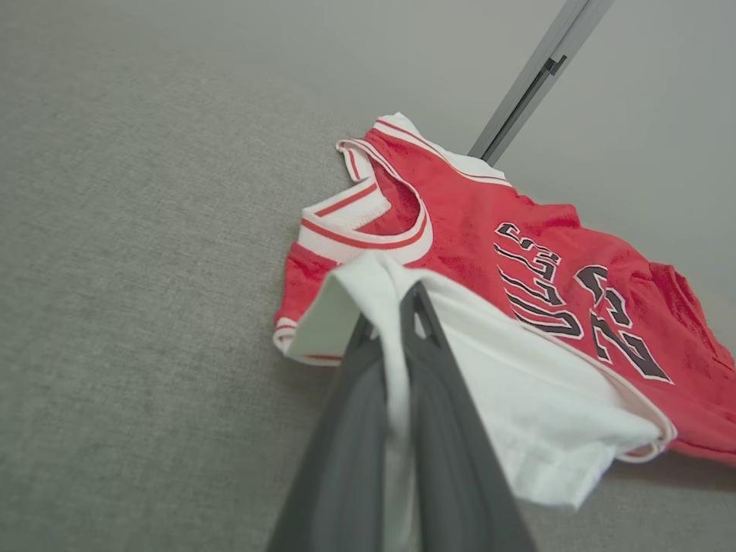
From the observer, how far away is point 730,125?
650 mm

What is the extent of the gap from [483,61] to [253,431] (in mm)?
687

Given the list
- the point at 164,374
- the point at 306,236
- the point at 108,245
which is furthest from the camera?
the point at 306,236

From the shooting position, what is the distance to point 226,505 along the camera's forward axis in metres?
0.128

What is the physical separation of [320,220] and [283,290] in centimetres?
4.8

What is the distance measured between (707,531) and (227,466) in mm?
261

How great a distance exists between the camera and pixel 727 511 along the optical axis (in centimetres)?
20.6

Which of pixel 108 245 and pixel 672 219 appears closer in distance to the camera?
pixel 108 245

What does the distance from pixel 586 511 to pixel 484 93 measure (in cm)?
67.0

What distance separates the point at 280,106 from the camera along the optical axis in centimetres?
32.4

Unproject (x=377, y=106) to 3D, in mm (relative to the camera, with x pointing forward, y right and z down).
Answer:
(683, 18, -311)

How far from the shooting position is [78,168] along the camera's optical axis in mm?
191

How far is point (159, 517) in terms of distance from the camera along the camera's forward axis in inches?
4.74

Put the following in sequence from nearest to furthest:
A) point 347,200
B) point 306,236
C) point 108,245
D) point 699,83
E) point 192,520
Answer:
point 192,520 → point 108,245 → point 306,236 → point 347,200 → point 699,83

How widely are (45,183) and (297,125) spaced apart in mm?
178

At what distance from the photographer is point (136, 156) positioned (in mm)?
210

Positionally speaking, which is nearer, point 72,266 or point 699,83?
point 72,266

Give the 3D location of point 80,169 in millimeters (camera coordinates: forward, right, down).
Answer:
(190, -138, -52)

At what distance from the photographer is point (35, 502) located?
0.112 metres

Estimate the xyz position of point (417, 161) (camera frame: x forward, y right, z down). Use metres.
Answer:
(0.334, 0.045, -0.104)

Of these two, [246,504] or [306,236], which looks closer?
[246,504]

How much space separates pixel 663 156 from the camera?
0.708 m

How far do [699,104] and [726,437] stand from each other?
72.9cm
